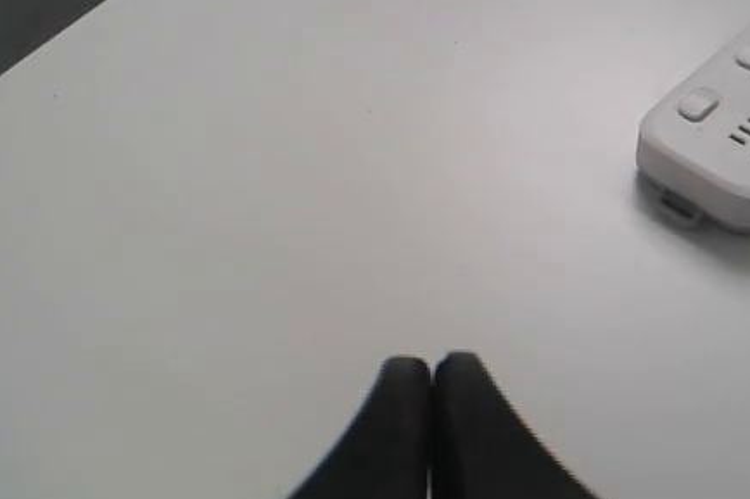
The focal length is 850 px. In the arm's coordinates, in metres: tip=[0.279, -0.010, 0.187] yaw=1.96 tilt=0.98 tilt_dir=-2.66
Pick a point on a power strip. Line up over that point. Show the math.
Power strip: at (740, 140)
Spot straight below the gripper: below the picture
Error right in the picture: about 0.111 m
Error up in the picture: about 0.201 m
Picture right, in the arm's axes = (cos(yaw), sin(yaw)) = (cos(1.96), sin(1.96)) = (-0.379, 0.925)
Picture up, in the arm's axes = (-sin(yaw), cos(yaw)) = (-0.925, -0.379)
Move = error right * picture right + error up * picture up = 0.111 * (-0.379, 0.925) + 0.201 * (-0.925, -0.379) = (-0.228, 0.026) m
New position = tip + move = (0.279, -0.010) + (-0.228, 0.026) = (0.051, 0.016) m
Length of the move = sqrt((-0.228)^2 + 0.026^2) = 0.229 m
Lined up before moving (within 0.02 m)? 0.229 >= 0.02, so no
